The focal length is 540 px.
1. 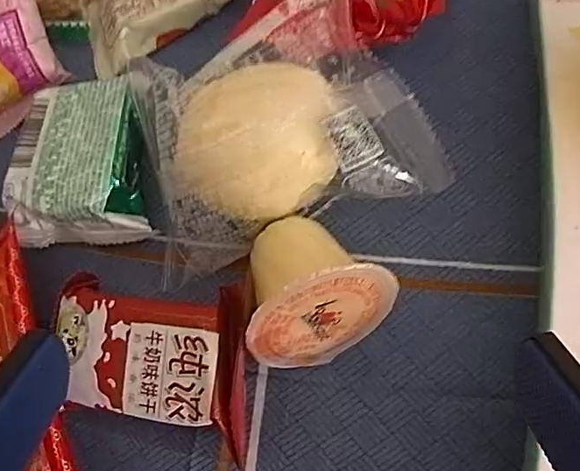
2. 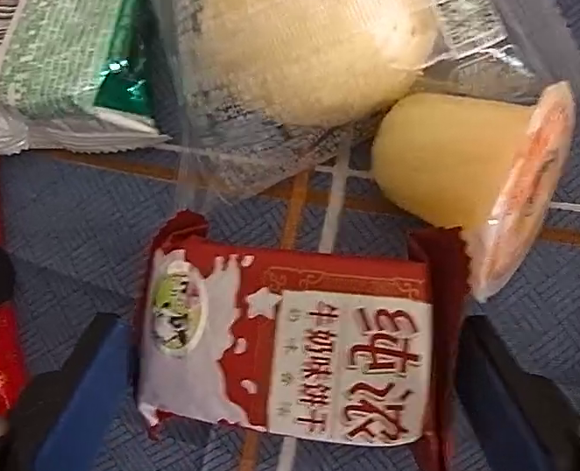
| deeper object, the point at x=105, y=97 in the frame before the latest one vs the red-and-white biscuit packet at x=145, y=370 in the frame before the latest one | The point at x=105, y=97 in the frame before the latest one. |
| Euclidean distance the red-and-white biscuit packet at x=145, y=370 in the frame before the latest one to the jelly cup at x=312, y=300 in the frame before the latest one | 5.9 cm. |
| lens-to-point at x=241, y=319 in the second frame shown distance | 10.5 cm. |
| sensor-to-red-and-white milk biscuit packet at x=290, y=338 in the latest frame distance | 10.2 cm. |
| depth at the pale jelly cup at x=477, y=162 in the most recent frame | 9.5 cm. |
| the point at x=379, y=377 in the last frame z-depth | 9.8 cm. |
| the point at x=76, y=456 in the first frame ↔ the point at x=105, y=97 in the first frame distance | 13.8 cm. |
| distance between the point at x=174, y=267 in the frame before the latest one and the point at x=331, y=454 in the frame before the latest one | 8.5 cm. |
